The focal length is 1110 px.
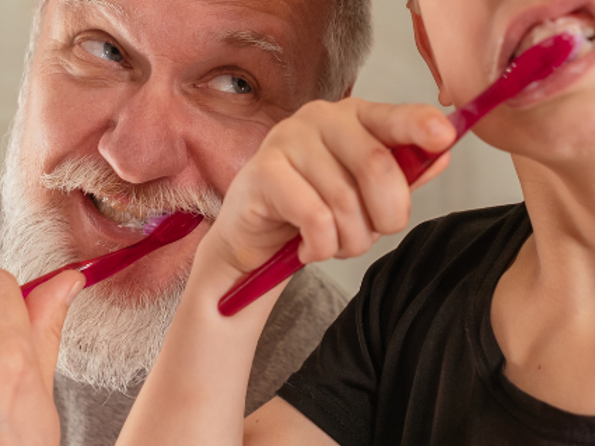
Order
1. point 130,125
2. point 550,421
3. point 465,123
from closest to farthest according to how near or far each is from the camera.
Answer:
1. point 465,123
2. point 550,421
3. point 130,125

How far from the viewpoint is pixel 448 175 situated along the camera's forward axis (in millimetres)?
1378

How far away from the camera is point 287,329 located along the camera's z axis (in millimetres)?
877

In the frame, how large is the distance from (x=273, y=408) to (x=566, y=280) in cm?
19

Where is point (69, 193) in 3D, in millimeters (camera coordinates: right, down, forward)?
(-181, -24, 880)

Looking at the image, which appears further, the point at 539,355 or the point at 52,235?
the point at 52,235

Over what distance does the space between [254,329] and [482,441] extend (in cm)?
13

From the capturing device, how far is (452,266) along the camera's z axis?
66 centimetres

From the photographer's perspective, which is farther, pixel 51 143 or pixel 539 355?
pixel 51 143

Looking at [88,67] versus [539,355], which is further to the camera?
[88,67]

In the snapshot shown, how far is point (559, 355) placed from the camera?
55cm

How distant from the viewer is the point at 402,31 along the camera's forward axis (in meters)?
1.32

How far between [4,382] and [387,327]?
0.23m

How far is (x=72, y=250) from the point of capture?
887 millimetres

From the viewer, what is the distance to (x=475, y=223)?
698mm

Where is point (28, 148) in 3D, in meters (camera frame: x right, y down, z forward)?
(-0.22, -0.06, 0.91)

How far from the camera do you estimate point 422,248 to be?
69 cm

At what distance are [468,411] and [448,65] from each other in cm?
18

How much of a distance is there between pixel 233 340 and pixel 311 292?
1.19ft

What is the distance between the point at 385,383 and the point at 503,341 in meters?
0.08

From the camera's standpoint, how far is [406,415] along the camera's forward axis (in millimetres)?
613

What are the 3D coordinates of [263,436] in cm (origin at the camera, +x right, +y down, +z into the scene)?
(-2, 12, 63)

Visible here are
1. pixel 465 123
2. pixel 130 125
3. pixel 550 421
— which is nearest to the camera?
pixel 465 123
